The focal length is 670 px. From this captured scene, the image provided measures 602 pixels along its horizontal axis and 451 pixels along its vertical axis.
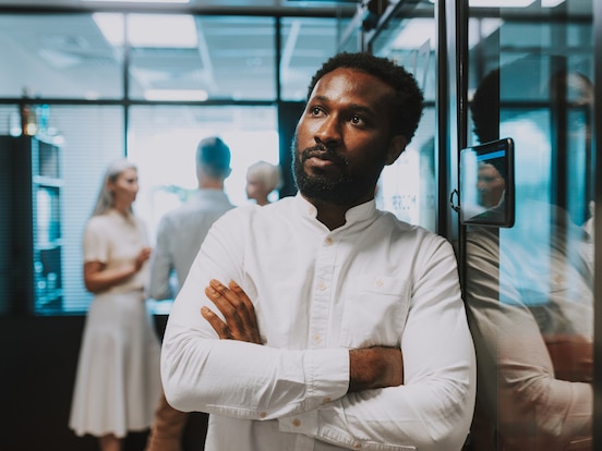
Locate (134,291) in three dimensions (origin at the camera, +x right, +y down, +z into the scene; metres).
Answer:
(-0.89, 0.35, 3.58)

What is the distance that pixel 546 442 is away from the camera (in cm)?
127

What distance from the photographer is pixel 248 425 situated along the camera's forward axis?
143cm

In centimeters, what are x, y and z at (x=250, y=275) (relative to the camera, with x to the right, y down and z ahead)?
(-11, 11, 147)

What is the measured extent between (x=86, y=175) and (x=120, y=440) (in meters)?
1.52

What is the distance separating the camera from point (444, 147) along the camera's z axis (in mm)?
1767

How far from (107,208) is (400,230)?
2.37 m

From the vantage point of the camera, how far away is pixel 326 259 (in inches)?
58.3

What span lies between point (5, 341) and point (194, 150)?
157 cm

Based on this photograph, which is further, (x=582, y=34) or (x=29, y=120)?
(x=29, y=120)

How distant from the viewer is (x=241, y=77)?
4.04 metres

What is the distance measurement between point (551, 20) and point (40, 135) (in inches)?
131

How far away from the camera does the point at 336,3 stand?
12.8 ft

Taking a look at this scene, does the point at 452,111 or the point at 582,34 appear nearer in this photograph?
the point at 582,34

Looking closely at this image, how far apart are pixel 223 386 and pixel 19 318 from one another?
119 inches

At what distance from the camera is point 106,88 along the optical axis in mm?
3948

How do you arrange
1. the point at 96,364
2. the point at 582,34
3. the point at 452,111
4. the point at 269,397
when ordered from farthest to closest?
the point at 96,364 → the point at 452,111 → the point at 269,397 → the point at 582,34

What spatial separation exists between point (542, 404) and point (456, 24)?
934 mm

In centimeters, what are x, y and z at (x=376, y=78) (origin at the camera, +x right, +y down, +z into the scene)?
(18, -34, 155)

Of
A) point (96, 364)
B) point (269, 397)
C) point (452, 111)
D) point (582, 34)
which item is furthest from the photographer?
point (96, 364)

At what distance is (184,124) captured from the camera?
3.94m

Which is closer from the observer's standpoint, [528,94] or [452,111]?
[528,94]

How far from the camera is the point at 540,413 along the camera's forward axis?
1.30 meters
